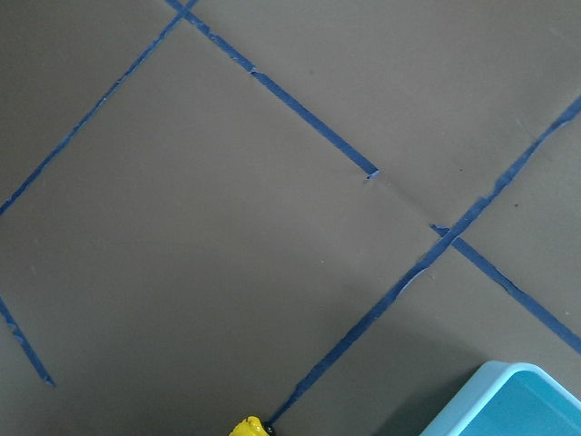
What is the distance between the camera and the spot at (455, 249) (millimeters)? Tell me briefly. From the viewpoint of this photo, the spot at (455, 249) is 371 mm away.
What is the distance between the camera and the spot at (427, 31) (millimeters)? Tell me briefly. From the viewpoint of this photo, the spot at (427, 31) is 414 mm away.
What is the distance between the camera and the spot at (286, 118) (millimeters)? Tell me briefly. From the viewpoint of this photo, the spot at (286, 118) is 436 mm away.
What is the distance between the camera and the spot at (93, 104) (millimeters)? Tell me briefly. From the viewpoint of this photo, the spot at (93, 104) is 507 mm away.
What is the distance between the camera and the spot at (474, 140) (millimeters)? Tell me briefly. From the viewpoint of this photo, the spot at (474, 140) is 383 mm away.
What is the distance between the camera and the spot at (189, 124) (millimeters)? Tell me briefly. From the viewpoint of this photo, the spot at (189, 124) is 465 mm away.
